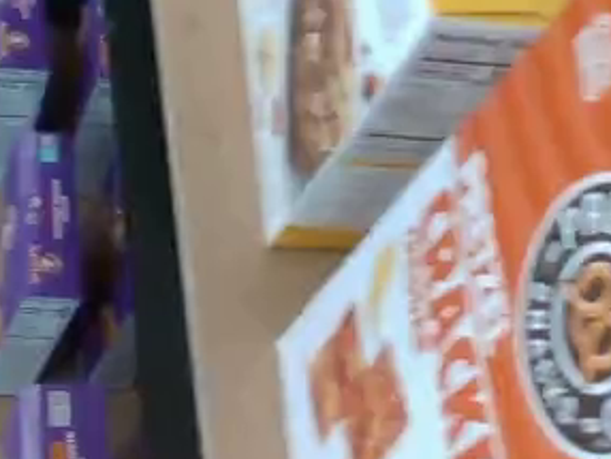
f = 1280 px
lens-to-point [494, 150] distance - 0.296 m
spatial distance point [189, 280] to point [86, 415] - 0.472 m
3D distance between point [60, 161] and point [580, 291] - 0.734 m
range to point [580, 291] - 0.258 m
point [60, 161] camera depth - 0.950 m
